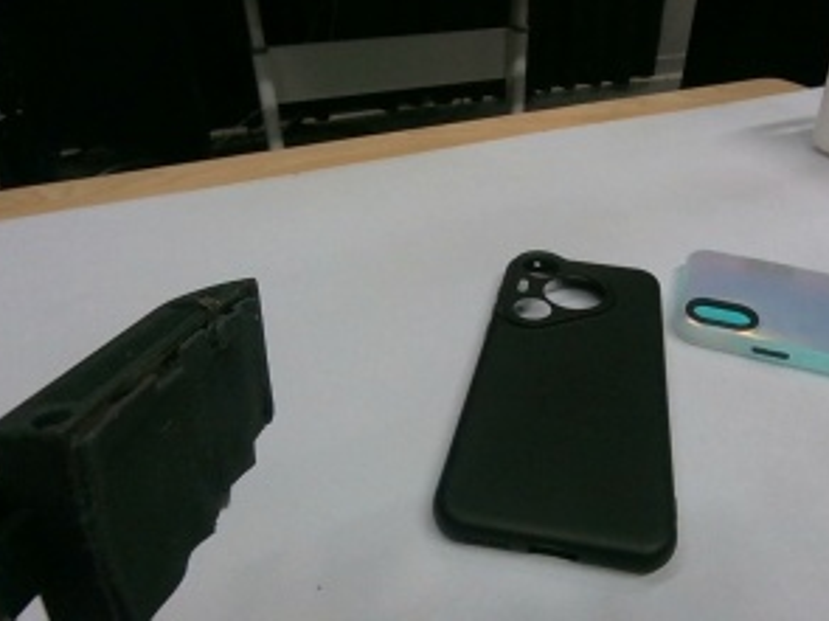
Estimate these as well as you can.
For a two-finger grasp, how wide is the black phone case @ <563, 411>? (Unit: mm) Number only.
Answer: 74
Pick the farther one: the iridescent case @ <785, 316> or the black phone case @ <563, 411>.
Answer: iridescent case
